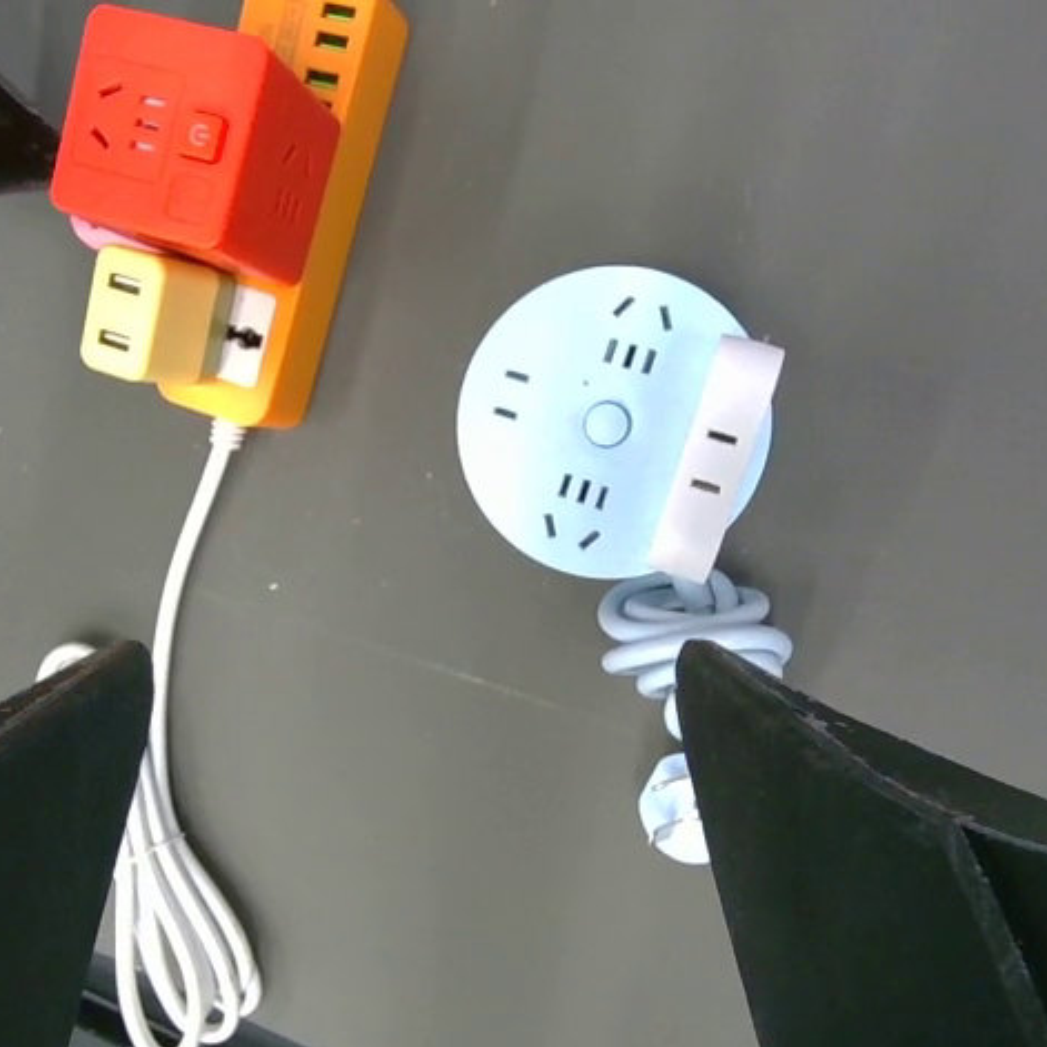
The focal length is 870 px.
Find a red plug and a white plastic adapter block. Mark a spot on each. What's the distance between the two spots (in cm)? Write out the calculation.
Red plug: pixel (196, 143), depth ≈ 24.1 cm
White plastic adapter block: pixel (699, 510), depth ≈ 22.0 cm
Difference across the image ≈ 16.8 cm
Depth difference = 24.1 − 22.0 = 2.1 cm
Straight-line distance = √(difference across the image² + depth difference²) = √(16.8² + 2.1²) = 16.9 cm
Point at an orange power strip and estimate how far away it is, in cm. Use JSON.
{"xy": [343, 50], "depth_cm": 29.1}
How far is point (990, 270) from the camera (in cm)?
27.0
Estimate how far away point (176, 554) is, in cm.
35.7
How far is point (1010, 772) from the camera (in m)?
0.284
